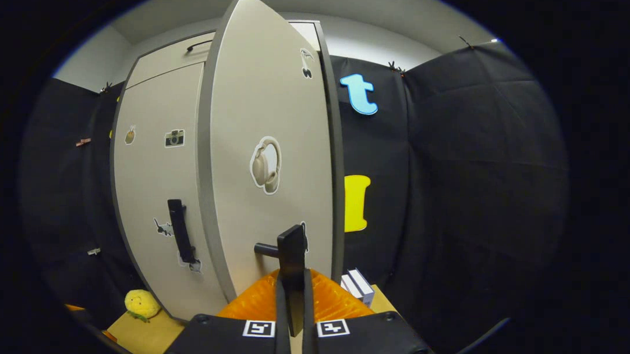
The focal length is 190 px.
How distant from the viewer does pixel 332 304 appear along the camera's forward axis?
79 mm

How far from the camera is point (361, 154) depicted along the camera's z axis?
0.760m

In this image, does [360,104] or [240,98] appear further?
[360,104]

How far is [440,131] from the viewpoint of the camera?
65.3 centimetres

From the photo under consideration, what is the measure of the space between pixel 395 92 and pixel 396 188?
540 millimetres

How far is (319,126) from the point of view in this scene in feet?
0.809

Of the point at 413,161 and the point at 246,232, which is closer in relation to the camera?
the point at 246,232

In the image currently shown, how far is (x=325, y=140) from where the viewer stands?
256 millimetres

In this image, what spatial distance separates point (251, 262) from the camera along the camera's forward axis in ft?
0.455

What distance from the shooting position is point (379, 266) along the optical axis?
80.8cm

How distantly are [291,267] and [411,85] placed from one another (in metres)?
1.036

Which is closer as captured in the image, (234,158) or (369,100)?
(234,158)

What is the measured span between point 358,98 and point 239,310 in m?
0.857

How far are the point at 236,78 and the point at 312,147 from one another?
12.8cm

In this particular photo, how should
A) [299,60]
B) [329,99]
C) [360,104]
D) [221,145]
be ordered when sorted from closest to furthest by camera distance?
1. [221,145]
2. [299,60]
3. [329,99]
4. [360,104]

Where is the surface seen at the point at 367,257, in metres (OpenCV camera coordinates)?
(0.260, 0.431, 0.792)

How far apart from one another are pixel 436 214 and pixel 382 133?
0.470 m

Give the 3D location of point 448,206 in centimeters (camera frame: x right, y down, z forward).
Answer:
(56.1, 12.6, 62.0)

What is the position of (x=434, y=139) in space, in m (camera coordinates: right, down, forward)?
(0.533, -0.192, 0.688)

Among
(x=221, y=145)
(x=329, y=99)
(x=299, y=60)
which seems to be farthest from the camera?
(x=329, y=99)

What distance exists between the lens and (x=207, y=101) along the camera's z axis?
0.378 feet

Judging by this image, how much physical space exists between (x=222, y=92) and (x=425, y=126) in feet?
2.835

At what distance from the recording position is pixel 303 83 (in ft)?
0.715
